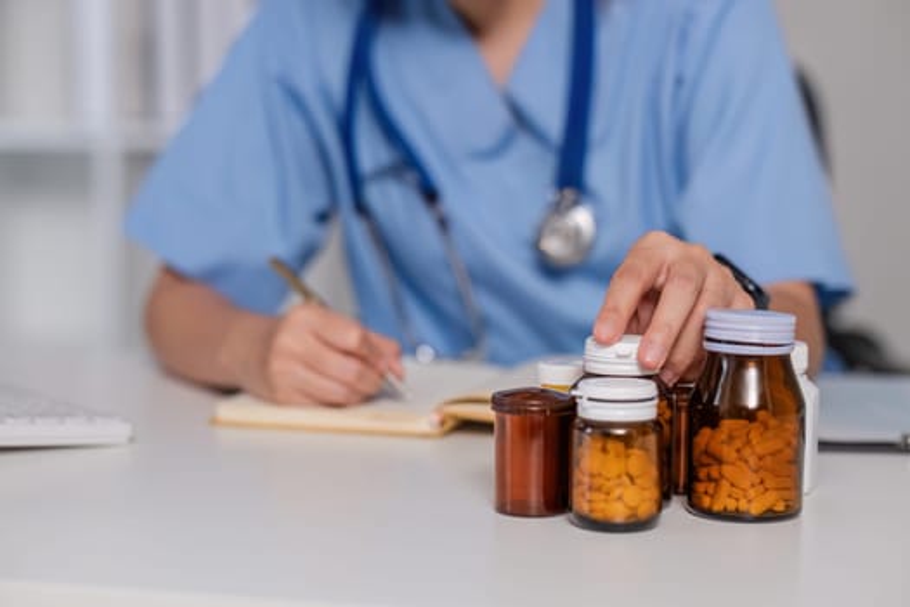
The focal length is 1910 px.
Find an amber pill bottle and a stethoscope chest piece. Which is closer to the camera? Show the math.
Amber pill bottle: at (747, 420), depth: about 105.7 cm
Stethoscope chest piece: at (567, 231), depth: about 152.4 cm
Depths: 105.7 < 152.4
Answer: amber pill bottle
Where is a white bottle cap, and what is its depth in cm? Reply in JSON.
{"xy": [749, 332], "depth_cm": 105.4}
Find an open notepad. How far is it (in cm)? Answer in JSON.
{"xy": [390, 417], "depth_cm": 131.1}
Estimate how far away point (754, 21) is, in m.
1.514
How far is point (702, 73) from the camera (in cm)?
150.6
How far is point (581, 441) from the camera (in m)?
1.047
